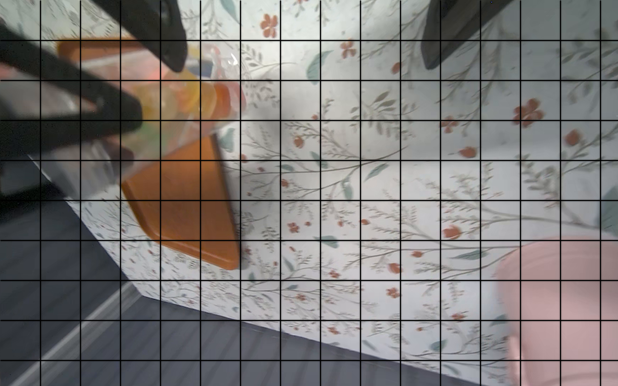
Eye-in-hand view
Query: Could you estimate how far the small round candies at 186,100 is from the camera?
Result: 14.6cm
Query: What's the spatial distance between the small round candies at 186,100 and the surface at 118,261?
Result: 67.1cm
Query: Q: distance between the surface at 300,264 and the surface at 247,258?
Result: 9.6cm
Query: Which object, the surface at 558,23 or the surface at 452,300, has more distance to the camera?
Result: The surface at 452,300
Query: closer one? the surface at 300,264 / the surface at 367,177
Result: The surface at 367,177
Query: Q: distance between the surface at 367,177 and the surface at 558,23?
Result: 14.8cm
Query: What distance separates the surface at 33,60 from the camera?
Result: 9.3cm
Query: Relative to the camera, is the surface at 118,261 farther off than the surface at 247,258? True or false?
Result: True
